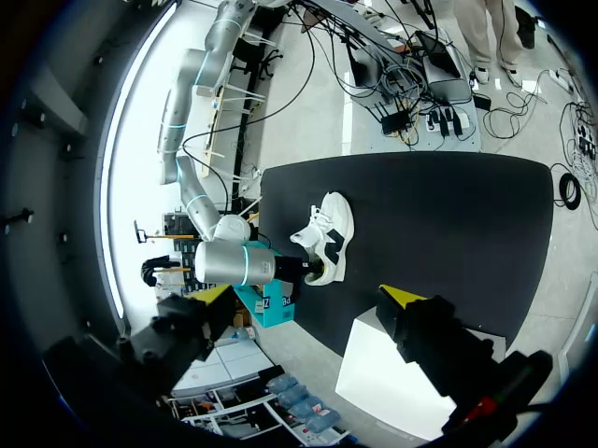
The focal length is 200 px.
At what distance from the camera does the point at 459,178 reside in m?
0.329

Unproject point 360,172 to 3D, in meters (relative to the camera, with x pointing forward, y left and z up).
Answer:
(0.554, -0.168, 0.140)

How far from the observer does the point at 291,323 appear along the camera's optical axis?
219.1cm

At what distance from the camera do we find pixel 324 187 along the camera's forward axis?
0.676 meters

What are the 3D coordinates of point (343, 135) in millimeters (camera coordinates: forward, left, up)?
(1549, -342, 714)

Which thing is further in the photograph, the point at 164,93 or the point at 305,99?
the point at 164,93

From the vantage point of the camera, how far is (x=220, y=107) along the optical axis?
2.461 m

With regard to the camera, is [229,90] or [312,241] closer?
[312,241]

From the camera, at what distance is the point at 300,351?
2070 millimetres

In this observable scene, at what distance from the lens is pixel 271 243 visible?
38.41 inches

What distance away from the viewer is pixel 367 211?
538 mm

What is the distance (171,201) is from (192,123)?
1.419 metres

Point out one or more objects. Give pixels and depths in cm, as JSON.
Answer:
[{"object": "shoe", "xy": [327, 233], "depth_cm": 55.5}]

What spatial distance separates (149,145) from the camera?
2.376 metres

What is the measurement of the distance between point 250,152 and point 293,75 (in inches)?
59.17

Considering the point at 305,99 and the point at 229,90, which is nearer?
the point at 305,99

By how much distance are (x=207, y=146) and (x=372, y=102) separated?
2591mm

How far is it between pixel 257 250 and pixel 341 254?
0.258m
